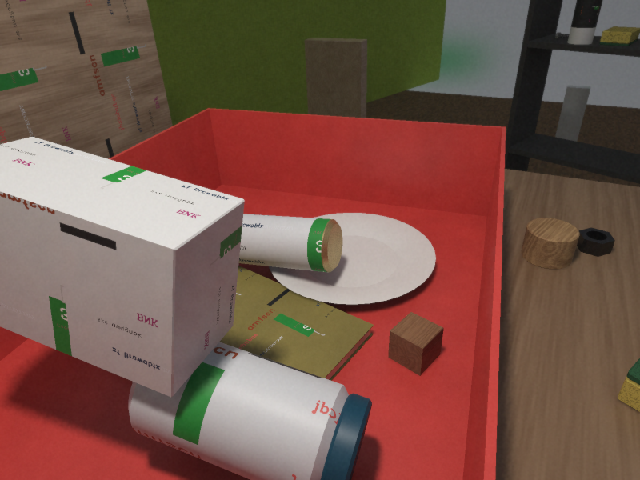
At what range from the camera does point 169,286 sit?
220 millimetres

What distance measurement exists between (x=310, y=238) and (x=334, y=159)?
22.0 centimetres

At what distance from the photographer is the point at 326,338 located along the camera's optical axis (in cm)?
39.7

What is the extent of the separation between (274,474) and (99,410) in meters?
0.175

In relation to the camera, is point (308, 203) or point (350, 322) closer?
point (350, 322)

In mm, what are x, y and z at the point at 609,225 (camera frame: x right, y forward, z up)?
(359, 571, 18)

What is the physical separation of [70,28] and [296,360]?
2.410ft

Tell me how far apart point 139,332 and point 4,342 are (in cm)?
25.2

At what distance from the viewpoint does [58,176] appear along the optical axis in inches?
10.10

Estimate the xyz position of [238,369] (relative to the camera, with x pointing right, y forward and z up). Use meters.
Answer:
(-0.049, 0.277, -0.078)

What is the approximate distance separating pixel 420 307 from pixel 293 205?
26.6cm

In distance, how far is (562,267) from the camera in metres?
0.494

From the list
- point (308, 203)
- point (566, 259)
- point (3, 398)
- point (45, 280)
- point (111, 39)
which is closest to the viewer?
point (45, 280)

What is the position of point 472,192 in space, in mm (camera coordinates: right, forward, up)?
(194, 585, 61)

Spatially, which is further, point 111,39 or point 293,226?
point 111,39

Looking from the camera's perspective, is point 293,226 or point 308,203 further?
point 308,203

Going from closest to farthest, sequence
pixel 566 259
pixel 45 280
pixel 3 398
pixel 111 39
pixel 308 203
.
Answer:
pixel 45 280 < pixel 3 398 < pixel 566 259 < pixel 308 203 < pixel 111 39

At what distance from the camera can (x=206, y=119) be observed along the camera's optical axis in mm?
650

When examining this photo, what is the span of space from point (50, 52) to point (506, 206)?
76.1 centimetres

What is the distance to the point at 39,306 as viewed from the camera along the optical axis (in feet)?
0.846

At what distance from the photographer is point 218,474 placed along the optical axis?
12.08 inches

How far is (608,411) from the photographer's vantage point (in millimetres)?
340

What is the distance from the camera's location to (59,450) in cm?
32.7
